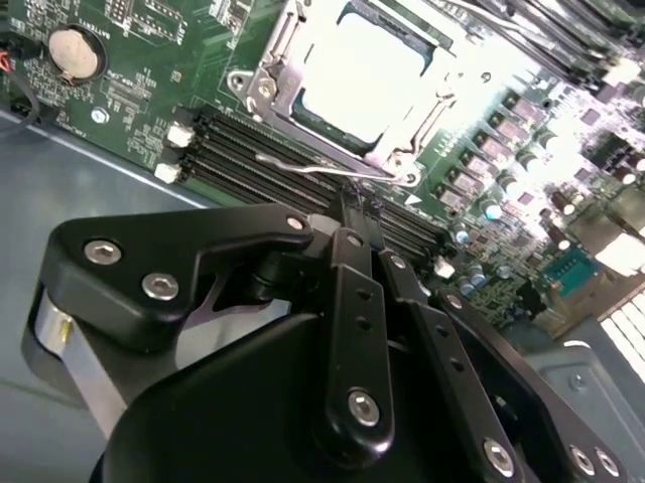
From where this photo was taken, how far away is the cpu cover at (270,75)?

17.2 cm.

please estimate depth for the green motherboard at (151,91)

18.2 cm.

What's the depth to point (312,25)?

15.9 cm.

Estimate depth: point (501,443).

6.8 cm.

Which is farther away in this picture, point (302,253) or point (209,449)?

Point (302,253).

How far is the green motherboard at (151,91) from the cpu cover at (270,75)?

5.7 cm.

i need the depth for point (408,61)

16.5 cm.

